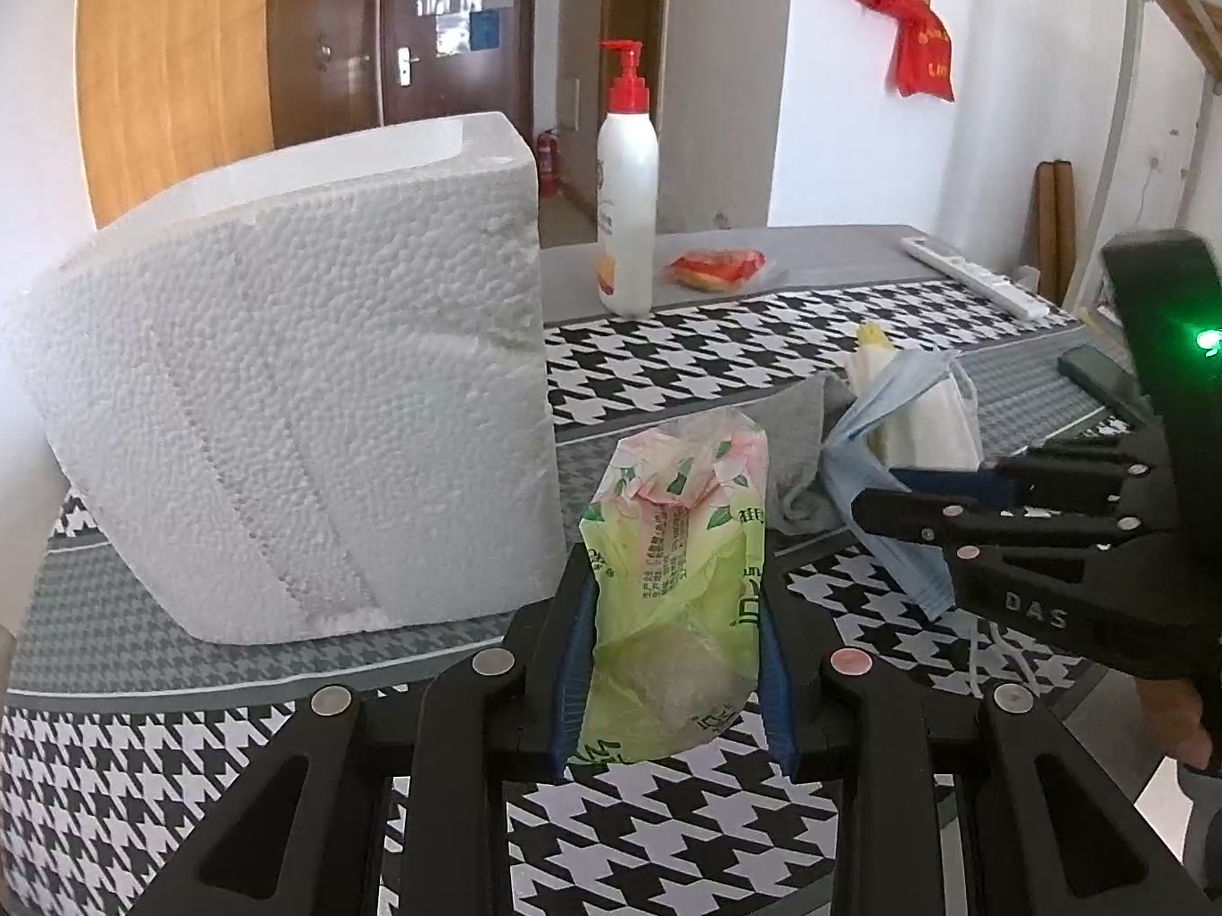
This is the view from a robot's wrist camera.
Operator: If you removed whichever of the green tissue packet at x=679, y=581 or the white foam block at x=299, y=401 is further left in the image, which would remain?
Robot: the green tissue packet
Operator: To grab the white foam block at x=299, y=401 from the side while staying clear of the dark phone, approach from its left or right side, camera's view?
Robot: left
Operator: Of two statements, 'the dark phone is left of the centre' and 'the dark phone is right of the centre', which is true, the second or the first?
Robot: the second
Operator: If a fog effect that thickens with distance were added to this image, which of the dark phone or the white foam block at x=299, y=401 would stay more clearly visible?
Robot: the white foam block
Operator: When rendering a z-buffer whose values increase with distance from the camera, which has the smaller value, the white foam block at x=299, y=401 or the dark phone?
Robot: the white foam block
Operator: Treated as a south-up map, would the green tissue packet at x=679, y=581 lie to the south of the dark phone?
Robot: no
